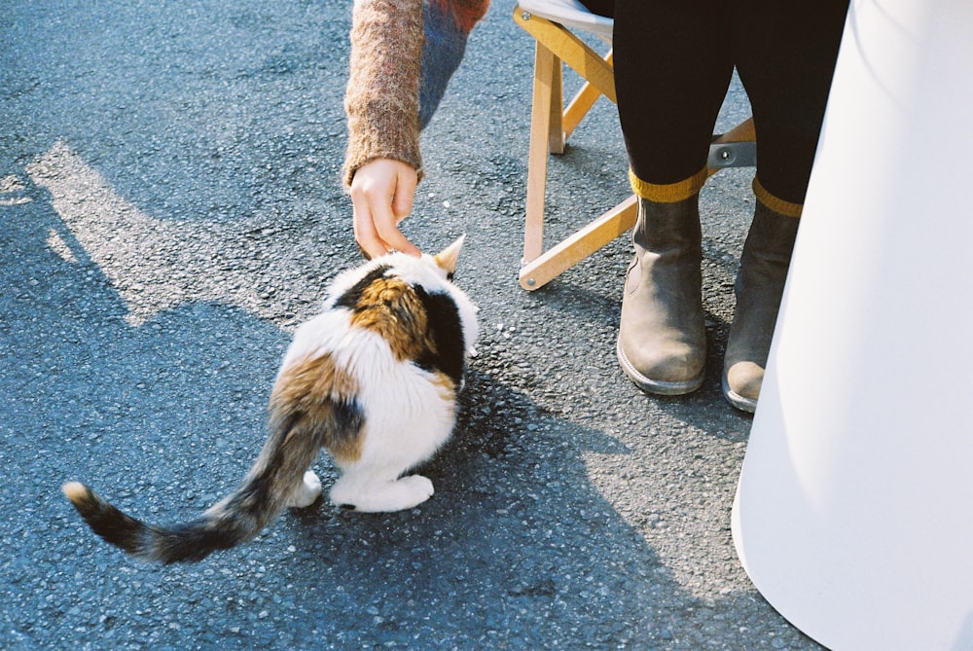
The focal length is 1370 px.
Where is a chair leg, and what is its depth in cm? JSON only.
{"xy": [539, 149], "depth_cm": 182.8}
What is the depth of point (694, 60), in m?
1.536
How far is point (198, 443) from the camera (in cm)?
163.9
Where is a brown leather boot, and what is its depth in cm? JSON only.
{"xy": [756, 304], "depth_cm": 166.5}
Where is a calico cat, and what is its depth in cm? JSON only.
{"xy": [338, 407], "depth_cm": 141.3}
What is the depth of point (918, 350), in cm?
118.5
